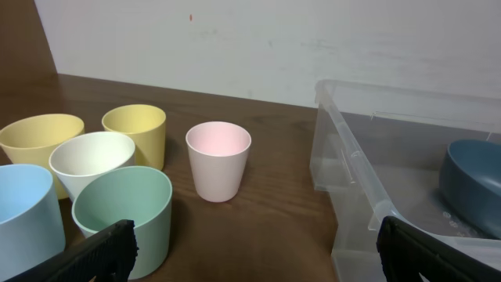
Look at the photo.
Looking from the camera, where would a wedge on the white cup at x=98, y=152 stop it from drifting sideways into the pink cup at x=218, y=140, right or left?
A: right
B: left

A

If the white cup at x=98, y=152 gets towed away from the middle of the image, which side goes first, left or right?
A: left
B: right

A

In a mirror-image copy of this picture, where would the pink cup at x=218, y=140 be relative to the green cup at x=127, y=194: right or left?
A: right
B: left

B

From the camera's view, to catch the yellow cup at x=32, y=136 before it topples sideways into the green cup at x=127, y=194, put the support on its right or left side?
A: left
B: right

B

